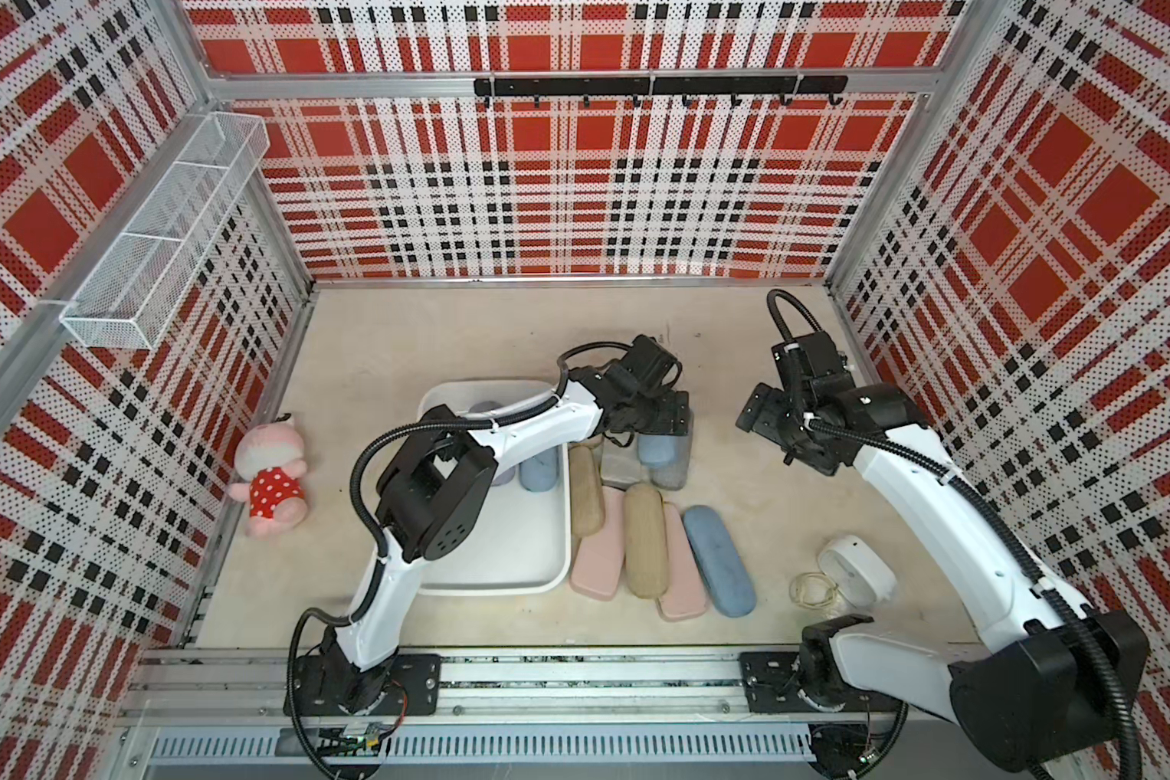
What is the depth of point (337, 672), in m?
0.642
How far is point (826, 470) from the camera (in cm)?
69.9
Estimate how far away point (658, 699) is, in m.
0.742
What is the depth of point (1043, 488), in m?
0.759
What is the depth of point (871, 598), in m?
0.753
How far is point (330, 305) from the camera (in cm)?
121.7
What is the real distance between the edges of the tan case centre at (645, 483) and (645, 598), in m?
0.162
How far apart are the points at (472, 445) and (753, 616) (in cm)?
53.2
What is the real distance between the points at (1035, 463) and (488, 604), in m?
0.789
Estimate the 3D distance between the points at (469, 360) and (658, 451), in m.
0.422
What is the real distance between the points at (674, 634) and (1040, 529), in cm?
51.7
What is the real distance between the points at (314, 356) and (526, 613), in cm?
64.1
